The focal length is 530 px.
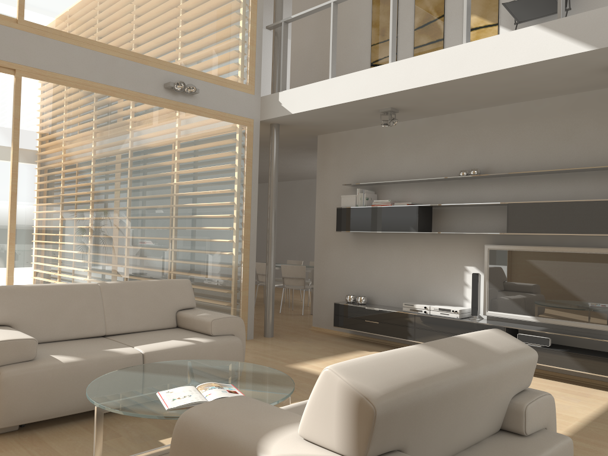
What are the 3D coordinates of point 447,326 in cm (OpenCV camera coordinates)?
(151, 103, 551)

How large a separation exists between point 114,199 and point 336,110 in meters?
2.57

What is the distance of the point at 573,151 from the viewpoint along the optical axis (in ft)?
16.4

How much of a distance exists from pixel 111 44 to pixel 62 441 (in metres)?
3.72

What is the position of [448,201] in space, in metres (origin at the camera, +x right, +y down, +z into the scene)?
(1.62, -0.30, 5.89)

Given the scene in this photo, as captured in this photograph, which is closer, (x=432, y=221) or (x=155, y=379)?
(x=155, y=379)

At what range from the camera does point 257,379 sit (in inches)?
129

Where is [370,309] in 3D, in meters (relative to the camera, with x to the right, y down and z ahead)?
(0.79, 0.97, 6.23)

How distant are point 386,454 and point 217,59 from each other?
5313 millimetres

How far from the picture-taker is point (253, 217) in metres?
6.48

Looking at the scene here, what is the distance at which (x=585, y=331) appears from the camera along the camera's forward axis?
4857 mm

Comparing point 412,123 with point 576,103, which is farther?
point 412,123

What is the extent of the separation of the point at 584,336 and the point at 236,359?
120 inches

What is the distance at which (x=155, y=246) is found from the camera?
553cm

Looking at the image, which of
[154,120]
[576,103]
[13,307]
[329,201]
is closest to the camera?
[13,307]

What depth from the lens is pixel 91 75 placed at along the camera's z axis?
504 cm

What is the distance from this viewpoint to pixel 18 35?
4582mm

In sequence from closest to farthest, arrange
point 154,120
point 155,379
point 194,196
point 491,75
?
1. point 155,379
2. point 491,75
3. point 154,120
4. point 194,196

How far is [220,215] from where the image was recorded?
6125 mm

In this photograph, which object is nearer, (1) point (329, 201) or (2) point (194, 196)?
(2) point (194, 196)

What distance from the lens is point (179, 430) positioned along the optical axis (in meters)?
2.01

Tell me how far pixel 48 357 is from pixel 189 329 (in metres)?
1.30

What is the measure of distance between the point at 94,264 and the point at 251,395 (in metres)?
2.82
